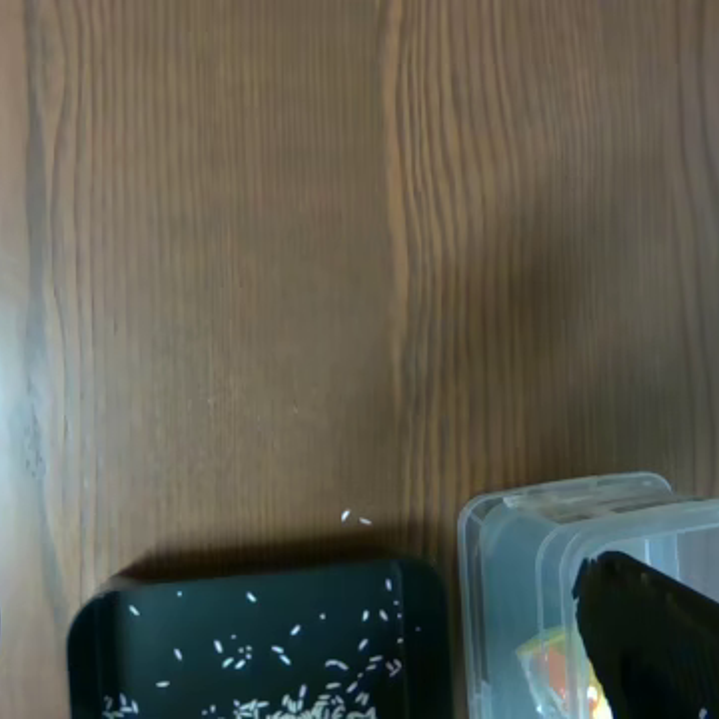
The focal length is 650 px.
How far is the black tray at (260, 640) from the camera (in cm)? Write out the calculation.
True size ≈ 20.9 cm
Edges: (68, 638), (448, 638)
Size in the image = 448 - 68 = 380 px
Distance = focal length * true size / size in the image = 650 * 20.9 / 380 = 35.7 cm
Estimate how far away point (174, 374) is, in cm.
34.6
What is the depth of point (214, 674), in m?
0.346
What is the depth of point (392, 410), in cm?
37.2
